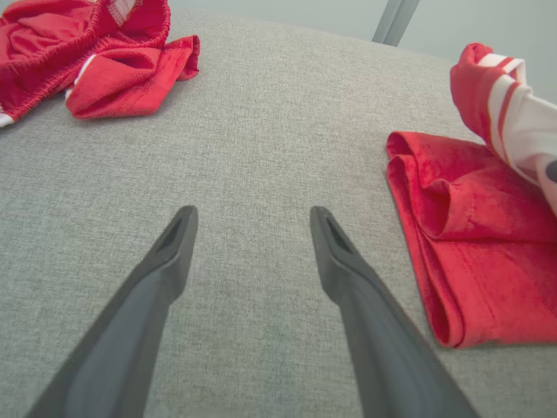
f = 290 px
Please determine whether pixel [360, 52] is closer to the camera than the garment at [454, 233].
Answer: nope
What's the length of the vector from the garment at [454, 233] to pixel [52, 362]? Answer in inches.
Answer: roughly 8.0 in
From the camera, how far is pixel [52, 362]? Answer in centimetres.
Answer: roughly 10.7 cm
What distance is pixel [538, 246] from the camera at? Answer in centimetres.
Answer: roughly 18.1 cm
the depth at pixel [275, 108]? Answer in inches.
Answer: roughly 8.9 in
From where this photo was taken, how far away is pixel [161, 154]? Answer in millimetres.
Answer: roughly 171 mm
